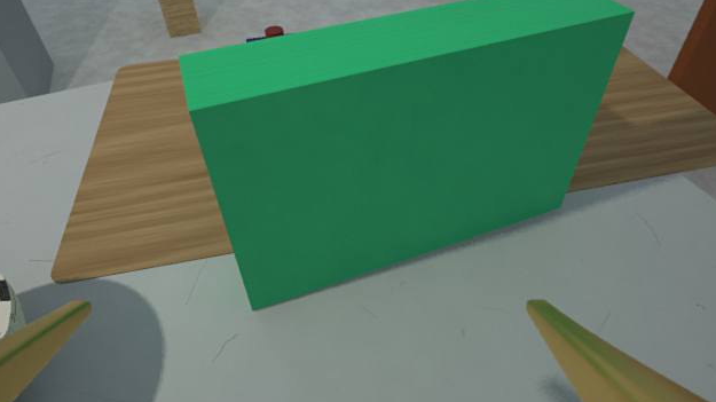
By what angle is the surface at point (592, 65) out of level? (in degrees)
approximately 90°
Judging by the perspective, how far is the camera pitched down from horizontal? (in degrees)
approximately 47°
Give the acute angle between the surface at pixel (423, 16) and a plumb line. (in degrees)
approximately 90°
